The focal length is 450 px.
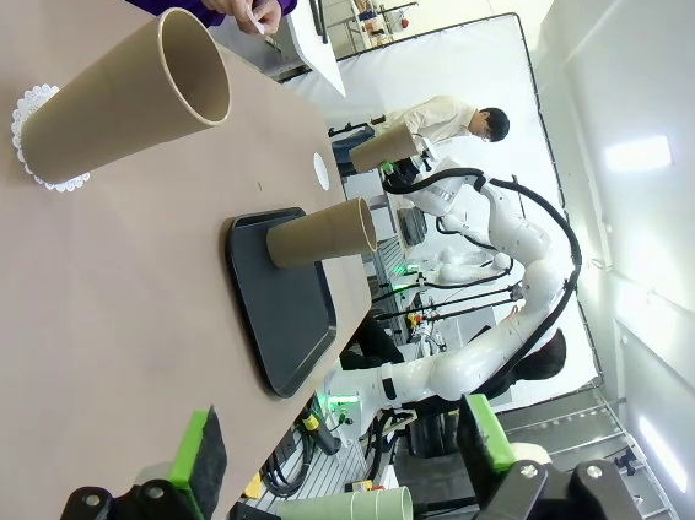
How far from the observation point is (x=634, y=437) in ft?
10.038

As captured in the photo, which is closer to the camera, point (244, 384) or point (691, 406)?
point (244, 384)

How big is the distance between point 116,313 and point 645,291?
353.8cm

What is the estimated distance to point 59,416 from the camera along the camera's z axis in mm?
256

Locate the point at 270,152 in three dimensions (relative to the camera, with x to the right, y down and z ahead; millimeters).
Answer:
(-141, -197, 794)

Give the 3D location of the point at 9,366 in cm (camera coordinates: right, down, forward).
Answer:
(-22.1, 6.9, 22.5)

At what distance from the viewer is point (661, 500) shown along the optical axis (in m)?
2.282

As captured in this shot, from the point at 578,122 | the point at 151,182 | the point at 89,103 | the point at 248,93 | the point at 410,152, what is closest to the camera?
the point at 89,103

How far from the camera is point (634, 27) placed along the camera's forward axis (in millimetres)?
2352

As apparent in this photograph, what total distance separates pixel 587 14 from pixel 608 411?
359.1 centimetres

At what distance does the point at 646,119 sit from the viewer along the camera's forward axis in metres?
2.515

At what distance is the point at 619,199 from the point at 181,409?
12.042 feet

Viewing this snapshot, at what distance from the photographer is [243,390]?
0.519m

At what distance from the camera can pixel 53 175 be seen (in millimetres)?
281

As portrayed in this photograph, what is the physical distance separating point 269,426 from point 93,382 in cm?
29.5

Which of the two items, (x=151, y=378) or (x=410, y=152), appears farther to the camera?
(x=410, y=152)

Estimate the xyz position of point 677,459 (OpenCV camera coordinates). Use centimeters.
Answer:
(240.3, 145.1, 236.8)

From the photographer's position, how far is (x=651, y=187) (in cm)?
262.4

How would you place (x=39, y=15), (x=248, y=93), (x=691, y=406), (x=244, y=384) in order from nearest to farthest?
(x=39, y=15), (x=244, y=384), (x=248, y=93), (x=691, y=406)

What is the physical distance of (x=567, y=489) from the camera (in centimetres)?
8.8

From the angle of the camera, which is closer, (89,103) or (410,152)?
(89,103)

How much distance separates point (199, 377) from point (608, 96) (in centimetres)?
365.9

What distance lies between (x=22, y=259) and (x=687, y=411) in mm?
3464
